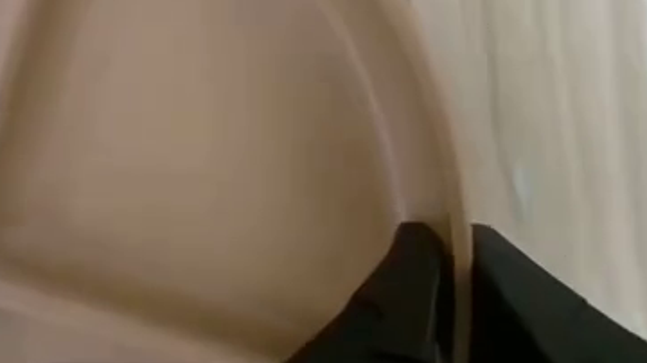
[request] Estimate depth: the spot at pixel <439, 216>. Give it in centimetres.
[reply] 10.8cm.
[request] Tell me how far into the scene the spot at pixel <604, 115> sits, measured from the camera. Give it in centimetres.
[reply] 10.9cm.
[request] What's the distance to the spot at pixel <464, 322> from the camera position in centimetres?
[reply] 9.1cm.
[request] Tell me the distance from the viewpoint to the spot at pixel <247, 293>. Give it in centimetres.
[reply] 11.6cm.
